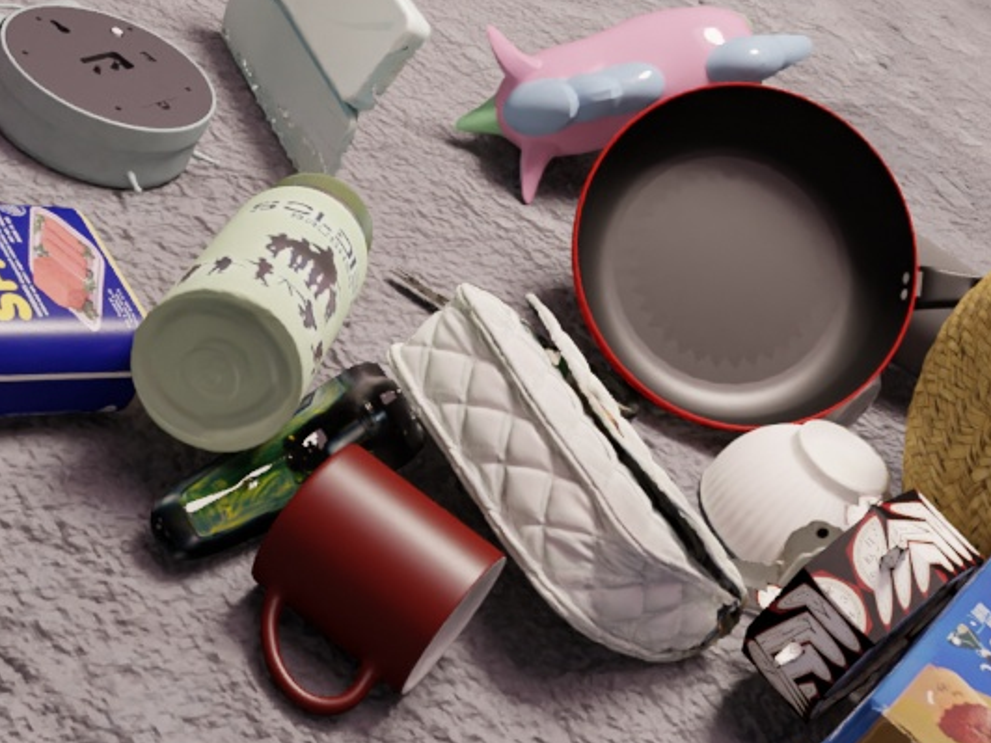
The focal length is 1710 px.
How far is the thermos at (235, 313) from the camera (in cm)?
83.2
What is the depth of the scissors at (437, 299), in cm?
96.9
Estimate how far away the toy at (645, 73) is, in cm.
116.9
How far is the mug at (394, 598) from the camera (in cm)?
72.4
